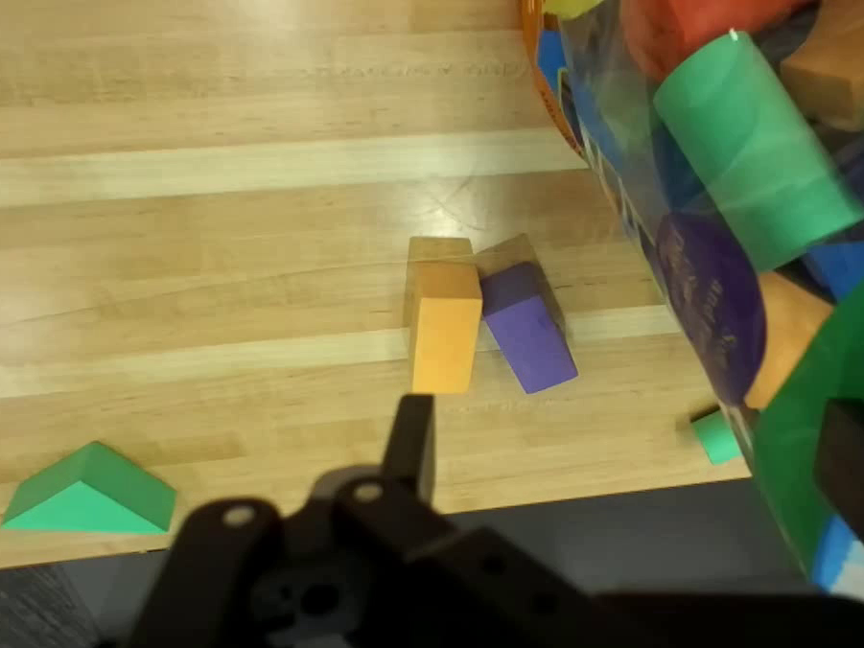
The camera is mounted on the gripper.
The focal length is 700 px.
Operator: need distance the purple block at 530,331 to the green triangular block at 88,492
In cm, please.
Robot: Looks like 30.6 centimetres.
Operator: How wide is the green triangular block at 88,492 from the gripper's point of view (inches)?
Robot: Something like 2.4 inches.
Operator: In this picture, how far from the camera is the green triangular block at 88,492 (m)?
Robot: I'd say 0.458 metres.
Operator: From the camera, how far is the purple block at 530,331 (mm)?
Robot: The camera is 434 millimetres from the purple block at 530,331.
